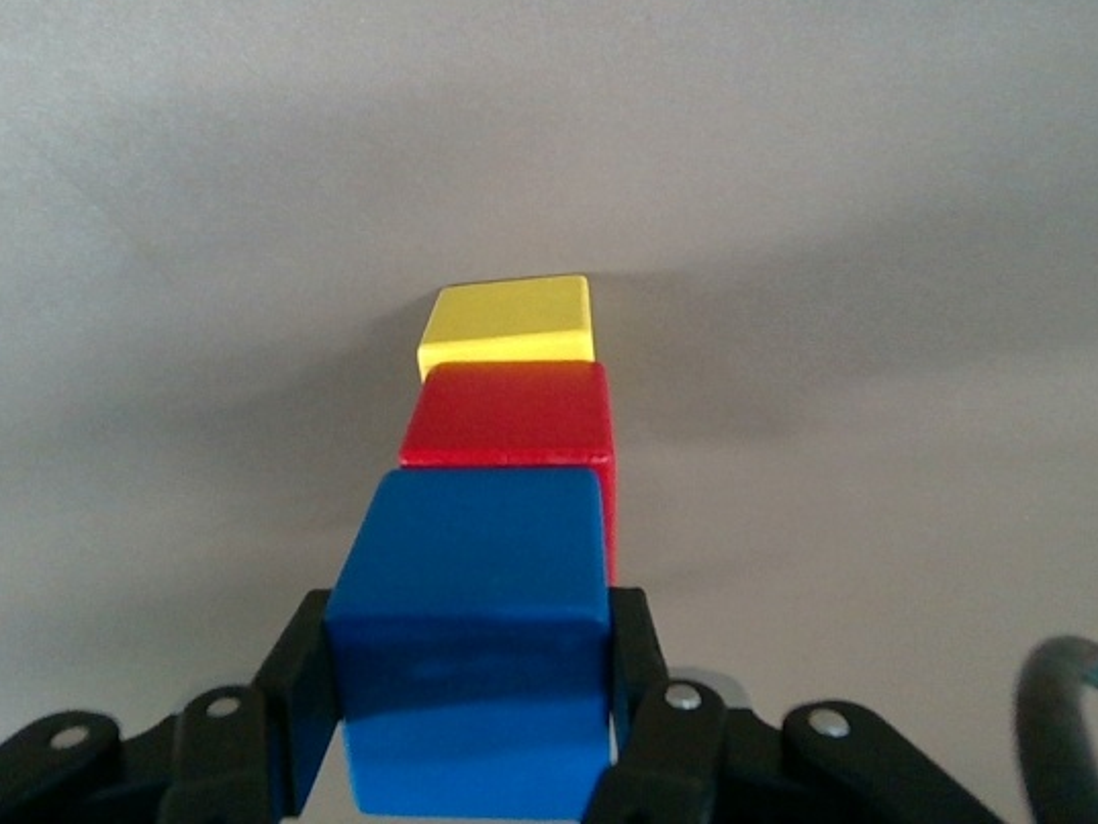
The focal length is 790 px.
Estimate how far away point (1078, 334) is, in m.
0.26
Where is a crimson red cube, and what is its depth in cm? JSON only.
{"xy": [512, 416], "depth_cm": 19.4}
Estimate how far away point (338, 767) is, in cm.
36.9
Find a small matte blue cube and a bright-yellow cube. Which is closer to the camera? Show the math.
Small matte blue cube: pixel (475, 610), depth ≈ 13.4 cm
Bright-yellow cube: pixel (510, 326), depth ≈ 23.2 cm
Comparison: 13.4 < 23.2
Closer to the camera: small matte blue cube
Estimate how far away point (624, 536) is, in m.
0.30
